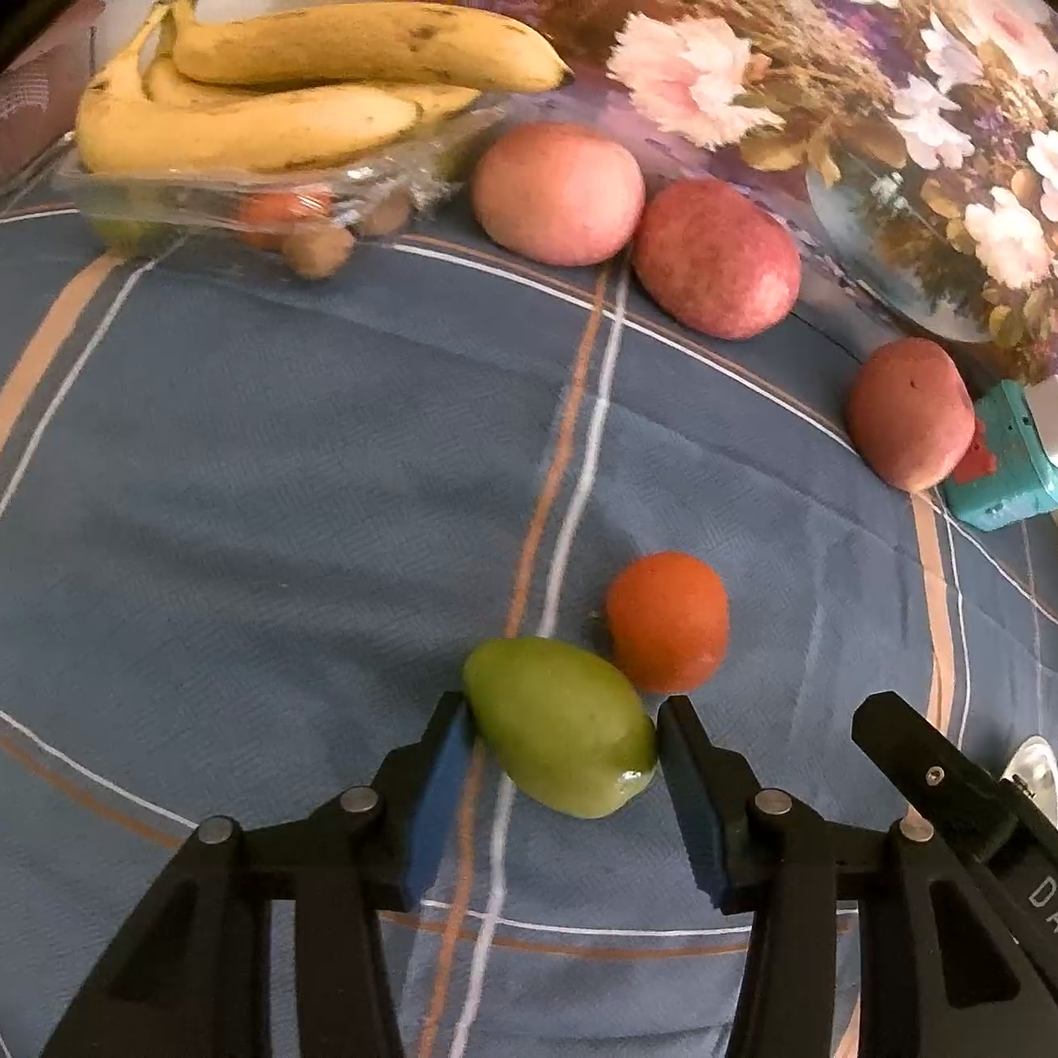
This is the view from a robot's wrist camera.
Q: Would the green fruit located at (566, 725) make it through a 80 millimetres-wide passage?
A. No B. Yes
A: B
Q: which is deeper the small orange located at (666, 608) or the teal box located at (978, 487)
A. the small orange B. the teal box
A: B
